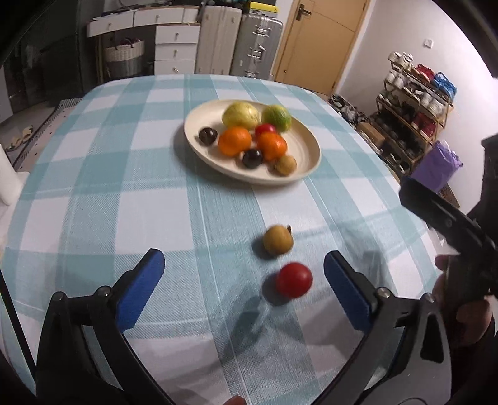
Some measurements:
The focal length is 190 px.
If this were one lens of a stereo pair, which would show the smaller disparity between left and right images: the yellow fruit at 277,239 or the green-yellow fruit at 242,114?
the green-yellow fruit
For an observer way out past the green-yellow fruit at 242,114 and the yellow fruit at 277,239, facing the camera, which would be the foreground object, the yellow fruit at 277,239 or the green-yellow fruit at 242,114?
the green-yellow fruit
